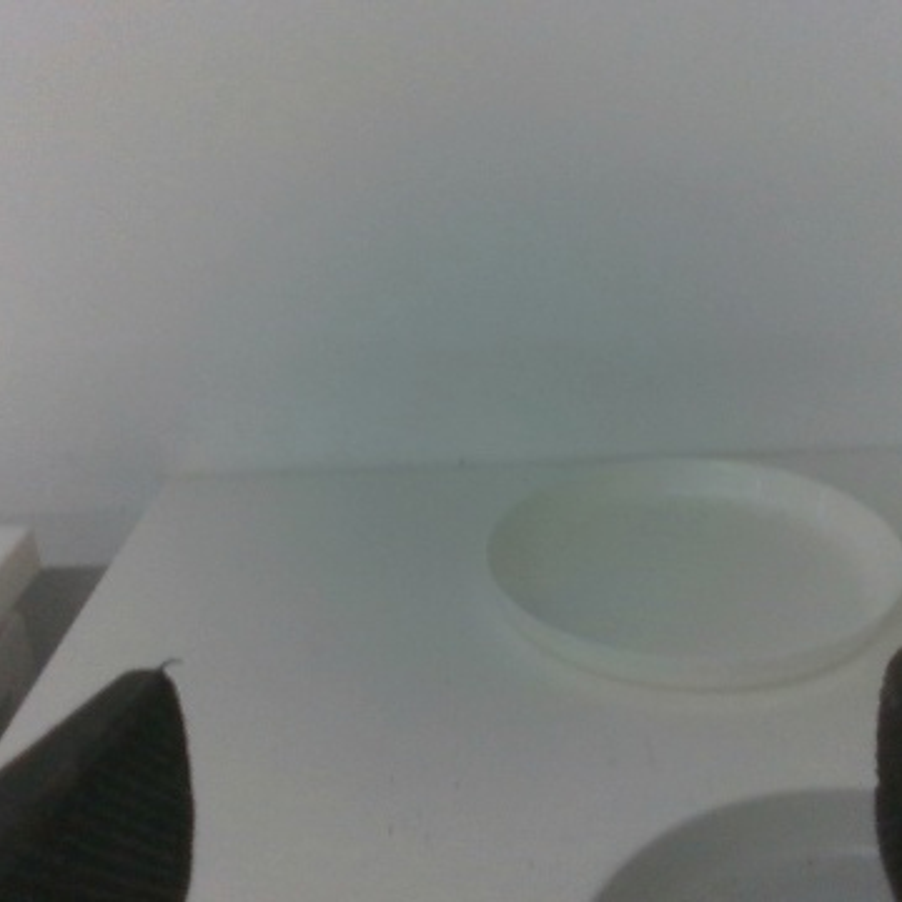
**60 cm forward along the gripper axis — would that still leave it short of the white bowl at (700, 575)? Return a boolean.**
False

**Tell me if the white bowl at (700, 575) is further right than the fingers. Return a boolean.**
True

